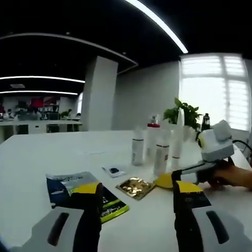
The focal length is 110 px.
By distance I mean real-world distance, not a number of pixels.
need distance the spot at pixel <94, 95> to the spot at pixel <112, 211>
2.7m
Report the depth value at the spot at pixel <186, 59>.
2.0m
dist the spot at pixel <134, 105> to the spot at pixel <65, 92>?
3.5m
Give the range difference of the spot at pixel <134, 105> relative to the spot at pixel <94, 95>.
0.6m
Estimate the distance from the camera to the spot at pixel <137, 100>.
3.2m
Please tell me the depth of the spot at pixel <65, 92> as seen from the camera.
4.5m
If I'm looking through this camera, how far away is the spot at pixel <70, 180>?
0.2m
